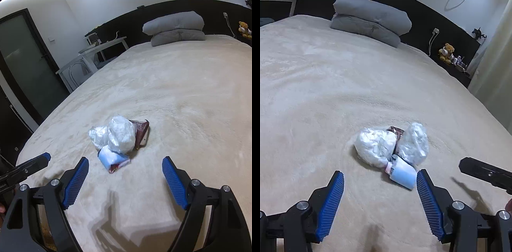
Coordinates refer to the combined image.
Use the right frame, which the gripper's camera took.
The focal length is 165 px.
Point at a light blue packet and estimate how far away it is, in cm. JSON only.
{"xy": [403, 176], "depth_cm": 21.4}
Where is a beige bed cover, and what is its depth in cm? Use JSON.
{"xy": [274, 105], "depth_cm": 22.1}
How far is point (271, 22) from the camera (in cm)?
100.9
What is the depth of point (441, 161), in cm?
29.4
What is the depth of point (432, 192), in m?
0.090
